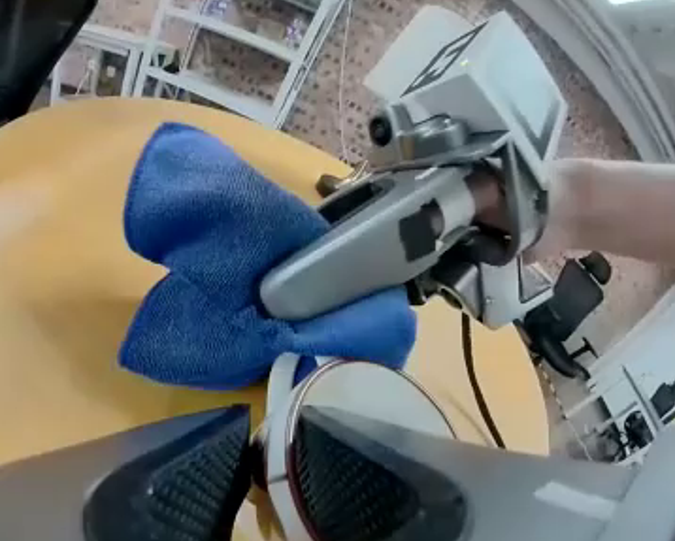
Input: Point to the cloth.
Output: (210, 253)
